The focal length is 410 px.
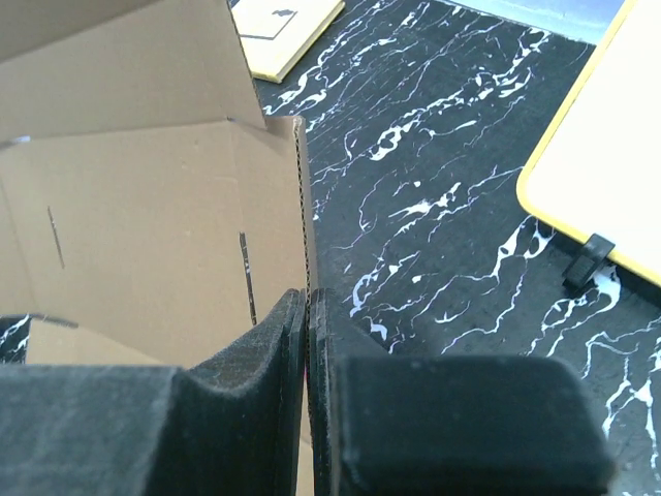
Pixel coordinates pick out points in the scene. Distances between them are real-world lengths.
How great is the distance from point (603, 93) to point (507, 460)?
0.912ft

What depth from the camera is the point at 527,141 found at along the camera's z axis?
32.9cm

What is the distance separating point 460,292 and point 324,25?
414mm

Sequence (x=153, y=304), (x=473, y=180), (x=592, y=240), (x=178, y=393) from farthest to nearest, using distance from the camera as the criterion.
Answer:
(x=473, y=180), (x=153, y=304), (x=592, y=240), (x=178, y=393)

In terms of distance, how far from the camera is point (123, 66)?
193 millimetres

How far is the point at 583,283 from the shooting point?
23.7 centimetres

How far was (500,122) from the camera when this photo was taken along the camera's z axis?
349 millimetres

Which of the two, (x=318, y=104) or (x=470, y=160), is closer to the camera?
(x=470, y=160)

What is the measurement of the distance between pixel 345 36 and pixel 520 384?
0.551m

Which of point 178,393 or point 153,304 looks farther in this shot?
point 153,304

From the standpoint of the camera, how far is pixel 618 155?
234mm

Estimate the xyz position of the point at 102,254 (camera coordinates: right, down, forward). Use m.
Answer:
(-0.155, 0.002, 0.274)

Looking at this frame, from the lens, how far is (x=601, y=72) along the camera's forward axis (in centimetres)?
24.1

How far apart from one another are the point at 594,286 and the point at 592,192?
61 millimetres

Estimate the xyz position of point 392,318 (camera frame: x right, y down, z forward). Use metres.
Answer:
(0.046, 0.050, 0.302)

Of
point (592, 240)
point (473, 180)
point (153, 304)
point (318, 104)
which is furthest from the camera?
point (318, 104)

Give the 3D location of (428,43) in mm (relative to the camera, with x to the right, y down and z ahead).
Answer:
(105, -226, 438)

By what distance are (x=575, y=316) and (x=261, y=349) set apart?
237 mm

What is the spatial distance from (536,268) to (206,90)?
0.235 metres

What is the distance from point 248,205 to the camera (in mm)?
183

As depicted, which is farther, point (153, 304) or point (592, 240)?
point (153, 304)

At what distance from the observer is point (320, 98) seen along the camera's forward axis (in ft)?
1.526

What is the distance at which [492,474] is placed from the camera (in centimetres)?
3.3
